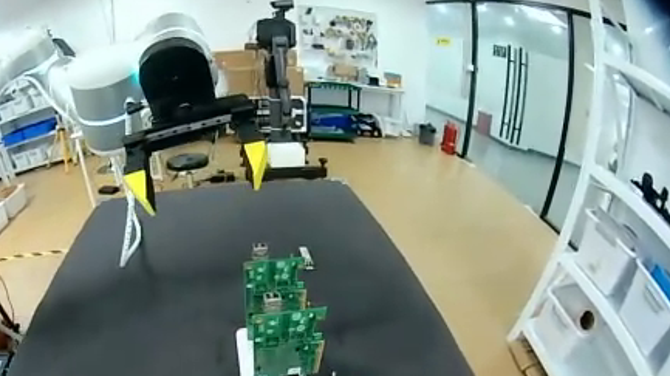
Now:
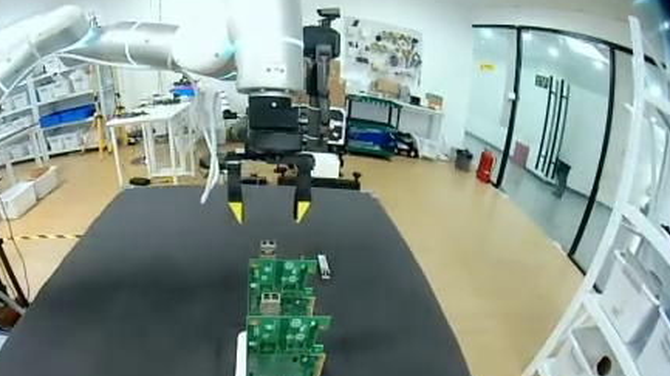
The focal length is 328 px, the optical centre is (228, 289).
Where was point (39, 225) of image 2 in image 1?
[14, 245]
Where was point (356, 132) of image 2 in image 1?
[318, 118]
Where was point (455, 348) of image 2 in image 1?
[439, 321]
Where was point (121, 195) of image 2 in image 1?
[99, 208]
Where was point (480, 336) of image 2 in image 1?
[461, 305]
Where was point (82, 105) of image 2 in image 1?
[43, 120]
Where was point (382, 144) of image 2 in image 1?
[345, 127]
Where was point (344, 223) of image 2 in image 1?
[319, 213]
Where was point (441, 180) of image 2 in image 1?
[407, 156]
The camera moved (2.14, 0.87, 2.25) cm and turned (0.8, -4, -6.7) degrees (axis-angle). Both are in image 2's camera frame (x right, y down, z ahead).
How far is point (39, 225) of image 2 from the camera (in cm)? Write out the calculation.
Same point in image 1: (14, 245)
Lens distortion: too large to triangulate
Depth ≈ 234.4 cm
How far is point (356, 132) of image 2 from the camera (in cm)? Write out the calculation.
Same point in image 1: (318, 118)
Lens distortion: too large to triangulate
Depth ≈ 323.6 cm
